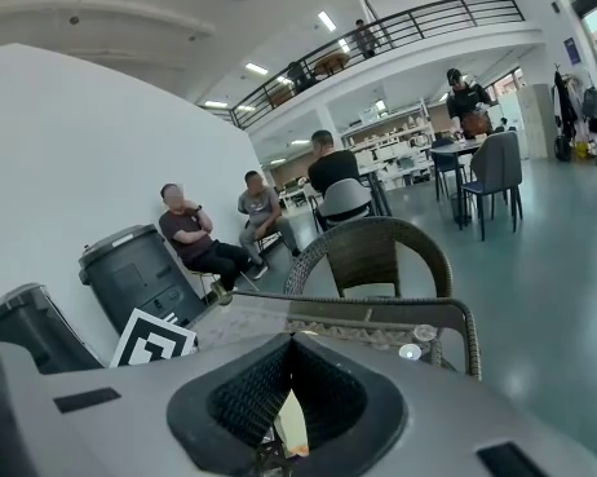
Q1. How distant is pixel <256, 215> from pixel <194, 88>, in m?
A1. The distance is about 5.95 m.

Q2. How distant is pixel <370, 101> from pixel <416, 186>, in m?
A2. The distance is about 3.10 m.

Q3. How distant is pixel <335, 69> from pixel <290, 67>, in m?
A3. The distance is about 1.10 m.

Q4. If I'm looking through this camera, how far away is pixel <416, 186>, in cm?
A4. Somewhere near 353 cm.

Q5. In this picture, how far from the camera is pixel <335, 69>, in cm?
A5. Approximately 386 cm.

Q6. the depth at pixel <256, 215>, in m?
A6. I'd estimate 2.27 m.

